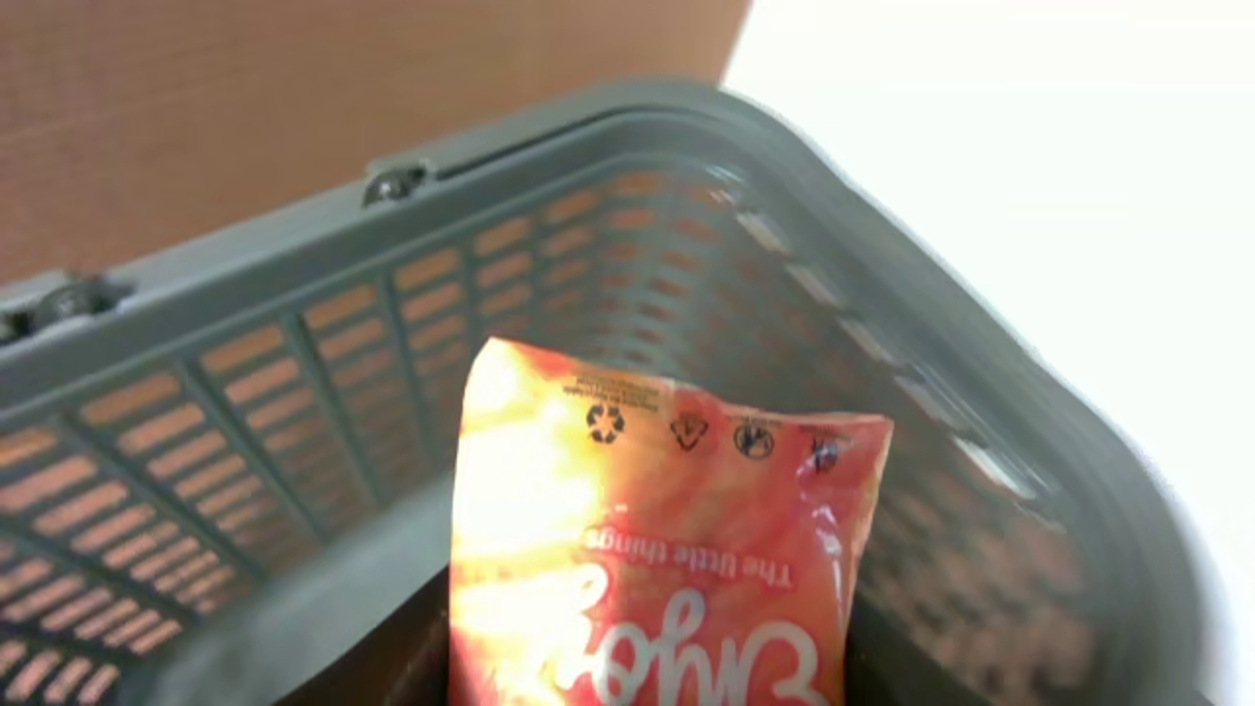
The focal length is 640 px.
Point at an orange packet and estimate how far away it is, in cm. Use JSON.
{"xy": [663, 508], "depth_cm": 7.3}
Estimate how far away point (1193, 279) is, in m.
0.37
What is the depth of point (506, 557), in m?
0.07
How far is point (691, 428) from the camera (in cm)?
7.5
